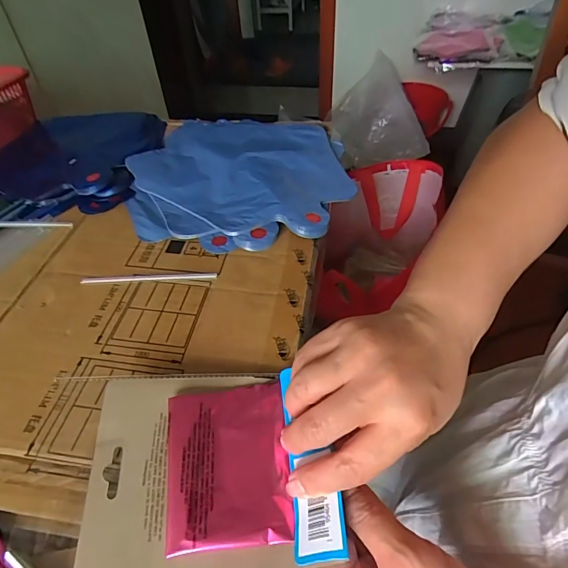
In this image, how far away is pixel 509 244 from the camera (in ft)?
0.895

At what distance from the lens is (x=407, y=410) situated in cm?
19.7

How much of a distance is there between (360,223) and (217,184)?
1.496ft

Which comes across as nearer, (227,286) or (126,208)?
(227,286)

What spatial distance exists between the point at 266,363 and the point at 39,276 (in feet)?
0.759

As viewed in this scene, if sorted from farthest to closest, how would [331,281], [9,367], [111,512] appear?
[331,281]
[9,367]
[111,512]

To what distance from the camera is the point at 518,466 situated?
9.79 inches

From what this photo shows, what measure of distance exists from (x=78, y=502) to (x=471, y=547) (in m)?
0.243

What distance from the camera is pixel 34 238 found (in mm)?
403

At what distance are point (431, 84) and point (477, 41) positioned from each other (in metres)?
0.459

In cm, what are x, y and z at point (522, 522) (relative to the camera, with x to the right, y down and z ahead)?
(13.8, 13.8, 23.4)

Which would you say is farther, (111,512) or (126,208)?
(126,208)

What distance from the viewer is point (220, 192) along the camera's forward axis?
0.443m

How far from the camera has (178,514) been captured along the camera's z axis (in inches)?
8.63

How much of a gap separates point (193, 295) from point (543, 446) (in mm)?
269

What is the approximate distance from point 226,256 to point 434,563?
279 millimetres

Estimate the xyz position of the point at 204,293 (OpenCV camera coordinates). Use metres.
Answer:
(-0.068, 0.008, 0.349)

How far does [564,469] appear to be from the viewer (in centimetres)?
21.3

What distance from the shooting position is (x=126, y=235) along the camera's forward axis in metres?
0.407

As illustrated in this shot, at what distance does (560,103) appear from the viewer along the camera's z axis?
27.2cm

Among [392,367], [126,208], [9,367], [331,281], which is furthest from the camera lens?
[331,281]

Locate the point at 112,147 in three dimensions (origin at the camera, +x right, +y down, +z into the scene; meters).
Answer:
(-0.223, -0.178, 0.526)

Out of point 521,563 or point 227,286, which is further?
point 227,286
